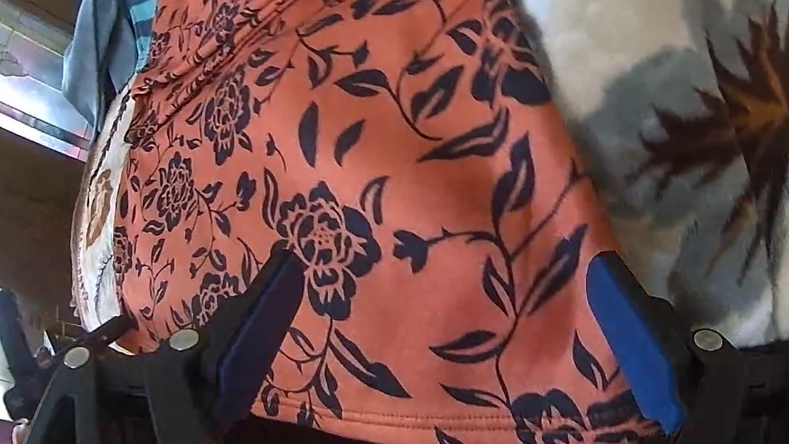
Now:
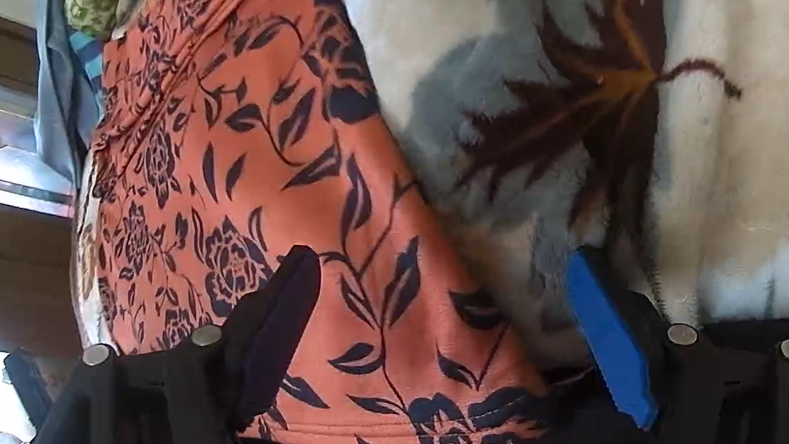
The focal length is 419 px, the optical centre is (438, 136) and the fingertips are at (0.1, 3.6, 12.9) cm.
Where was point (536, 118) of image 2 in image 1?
[716, 127]
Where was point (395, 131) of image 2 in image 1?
[569, 120]
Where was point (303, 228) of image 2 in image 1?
[442, 204]
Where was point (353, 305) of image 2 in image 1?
[492, 289]
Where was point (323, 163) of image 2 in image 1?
[469, 141]
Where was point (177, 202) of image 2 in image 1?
[244, 160]
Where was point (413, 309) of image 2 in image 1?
[559, 298]
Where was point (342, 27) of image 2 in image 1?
[513, 11]
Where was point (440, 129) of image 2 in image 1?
[627, 125]
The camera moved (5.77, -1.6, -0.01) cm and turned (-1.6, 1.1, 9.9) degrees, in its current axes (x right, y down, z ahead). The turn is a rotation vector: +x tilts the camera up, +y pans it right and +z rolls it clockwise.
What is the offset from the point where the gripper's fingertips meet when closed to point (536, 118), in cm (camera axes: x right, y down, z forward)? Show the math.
In image 1: (716, 127)
Lens distortion: too large to triangulate
Estimated depth ≈ 11.9 cm
Right of the camera = (x − centre x) × depth / focal length = (536 − 438) × 11.9 / 419 = 2.8 cm
Down from the camera = (y − centre y) × depth / focal length = (118 − 136) × 11.9 / 419 = -0.5 cm
Offset = (right, down, depth) − fingertips = (2.8, -0.5, 11.9) − (0.1, 3.6, 12.9) = (2.7, -4.1, -1.0) cm
Between the fingers? no
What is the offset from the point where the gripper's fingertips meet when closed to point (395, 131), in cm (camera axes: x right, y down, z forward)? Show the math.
In image 1: (569, 120)
Lens distortion: small
Without the rotation = (569, 120) rotated by (1.6, -1.1, -9.9) degrees = (555, 87)
Disparity in x = 555 − 395 = 160 px
Pixels from centre = 555 − 438 = 117 px
Depth = (focal length × move right − pixels from centre × move ahead) / disparity = (419 × 5.77 − 117 × (-0.01)) / 160 = (2417.63 − (-1.17)) / 160 = 2418.8 / 160 = 15.1 cm
Right of the camera = (x − centre x) × depth / focal length = (395 − 438) × 15.1 / 419 = -1.5 cm
Down from the camera = (y − centre y) × depth / focal length = (131 − 136) × 15.1 / 419 = -0.2 cm
Offset = (right, down, depth) − fingertips = (-1.5, -0.2, 15.1) − (0.1, 3.6, 12.9) = (-1.6, -3.8, 2.2) cm
Between the fingers? no
